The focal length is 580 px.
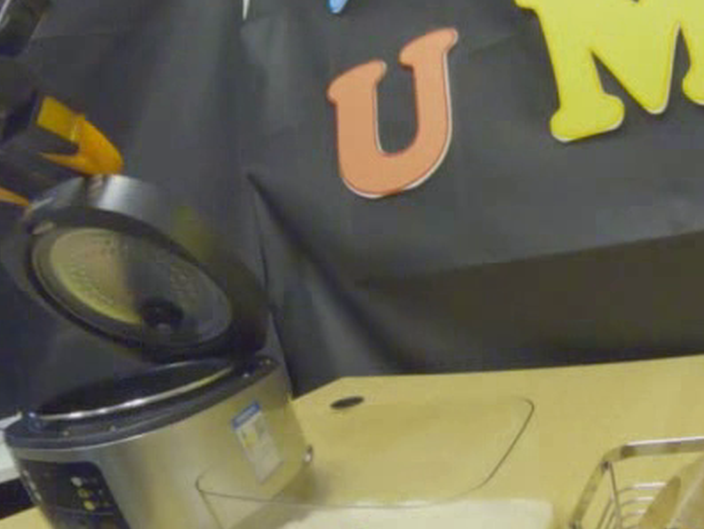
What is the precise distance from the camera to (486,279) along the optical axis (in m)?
0.882

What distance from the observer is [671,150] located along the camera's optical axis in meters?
0.644

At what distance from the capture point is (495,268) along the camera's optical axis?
86.7cm

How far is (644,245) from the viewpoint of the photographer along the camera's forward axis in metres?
0.686

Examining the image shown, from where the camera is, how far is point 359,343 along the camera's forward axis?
3.739ft

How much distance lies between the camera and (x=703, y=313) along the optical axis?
0.645 meters

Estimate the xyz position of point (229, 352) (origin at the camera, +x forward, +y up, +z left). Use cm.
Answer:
(54.5, -9.0, 11.9)

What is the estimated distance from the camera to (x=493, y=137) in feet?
2.792

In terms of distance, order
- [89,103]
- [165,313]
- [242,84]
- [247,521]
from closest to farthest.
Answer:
1. [247,521]
2. [165,313]
3. [89,103]
4. [242,84]

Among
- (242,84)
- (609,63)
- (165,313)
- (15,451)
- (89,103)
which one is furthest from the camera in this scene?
(242,84)

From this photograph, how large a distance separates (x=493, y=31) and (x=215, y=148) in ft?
2.624

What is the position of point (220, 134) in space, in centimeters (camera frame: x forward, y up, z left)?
(142.2, 37.2, 34.2)

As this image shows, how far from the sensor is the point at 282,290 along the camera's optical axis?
1314 mm

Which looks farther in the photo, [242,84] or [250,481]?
[242,84]

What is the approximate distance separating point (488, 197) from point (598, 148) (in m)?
0.199

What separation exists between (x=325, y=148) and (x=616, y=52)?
2.030 ft

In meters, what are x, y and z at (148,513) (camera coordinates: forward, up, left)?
(0.386, -0.201, 0.167)

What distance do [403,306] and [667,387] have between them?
1.700 ft

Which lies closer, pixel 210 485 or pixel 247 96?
pixel 210 485

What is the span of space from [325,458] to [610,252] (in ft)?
1.567

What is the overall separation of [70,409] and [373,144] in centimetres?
76.8

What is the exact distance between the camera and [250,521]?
33.5 centimetres

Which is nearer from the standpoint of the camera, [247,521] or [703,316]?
[247,521]
